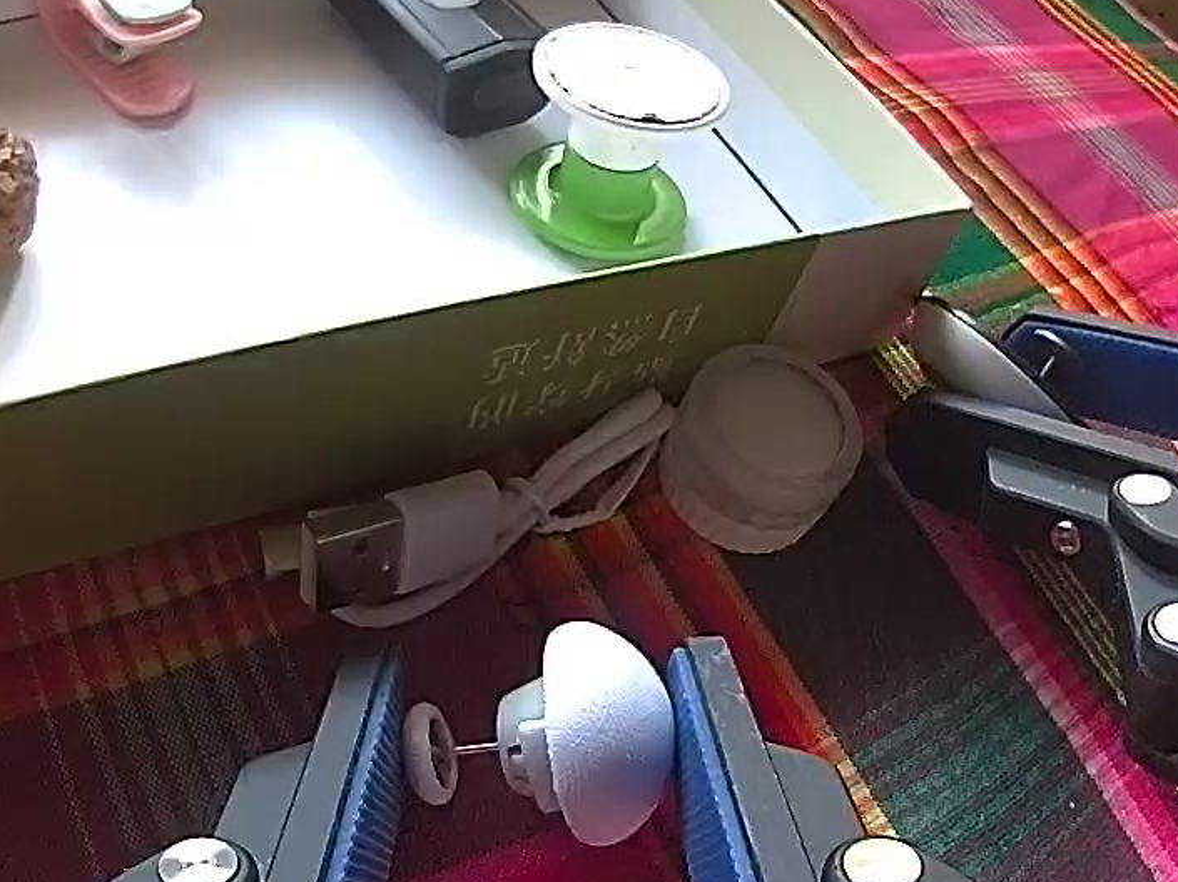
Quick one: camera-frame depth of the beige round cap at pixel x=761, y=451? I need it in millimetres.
143 mm
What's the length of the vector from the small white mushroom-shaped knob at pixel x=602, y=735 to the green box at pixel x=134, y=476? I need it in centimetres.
6.2 cm
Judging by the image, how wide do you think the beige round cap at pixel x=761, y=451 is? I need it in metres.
0.027 m
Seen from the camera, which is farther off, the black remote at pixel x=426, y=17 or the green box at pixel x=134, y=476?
the black remote
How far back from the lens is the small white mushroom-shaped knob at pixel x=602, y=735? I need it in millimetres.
104 mm
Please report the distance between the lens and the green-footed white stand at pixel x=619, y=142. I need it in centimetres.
16.7 cm
